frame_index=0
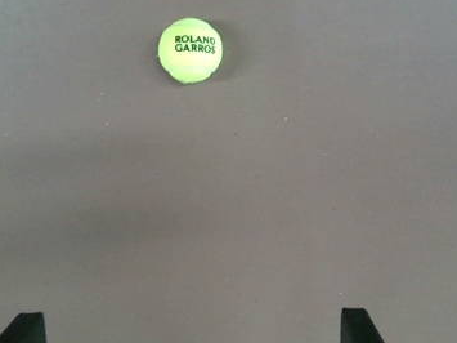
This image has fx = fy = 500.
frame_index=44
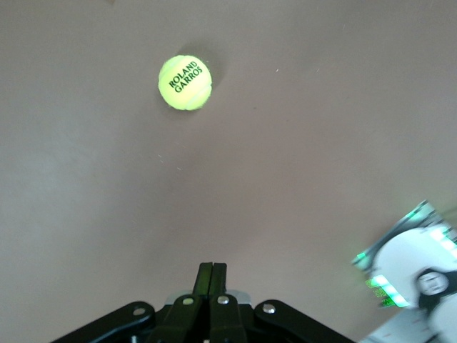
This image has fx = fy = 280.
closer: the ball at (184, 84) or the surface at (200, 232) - The ball at (184, 84)
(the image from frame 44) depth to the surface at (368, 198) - 53.1 cm
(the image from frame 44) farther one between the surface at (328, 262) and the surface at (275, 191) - The surface at (328, 262)
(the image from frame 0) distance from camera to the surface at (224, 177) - 60.5 cm
